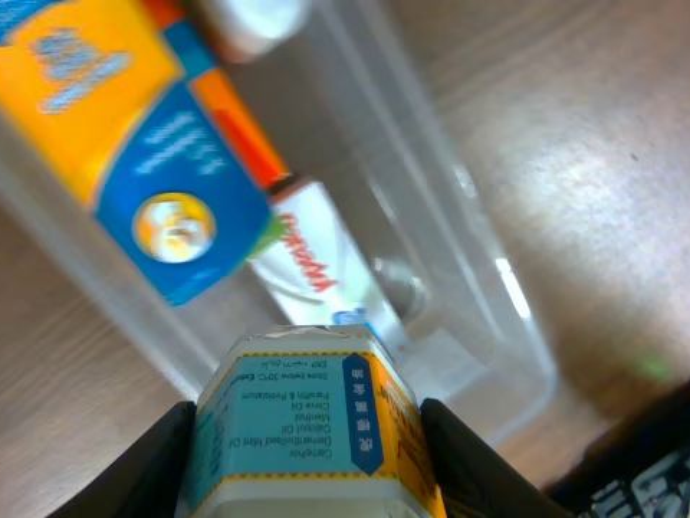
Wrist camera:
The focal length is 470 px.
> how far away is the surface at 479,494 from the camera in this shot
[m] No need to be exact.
Approx. 0.06 meters
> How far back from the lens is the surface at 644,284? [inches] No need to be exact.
Approx. 14 inches
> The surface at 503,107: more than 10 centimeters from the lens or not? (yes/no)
Yes
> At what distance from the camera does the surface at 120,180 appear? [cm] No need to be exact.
Approx. 16 centimeters
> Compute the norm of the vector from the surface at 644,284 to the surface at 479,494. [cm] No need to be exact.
Approx. 36 centimeters
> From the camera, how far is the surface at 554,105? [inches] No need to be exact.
Approx. 11 inches
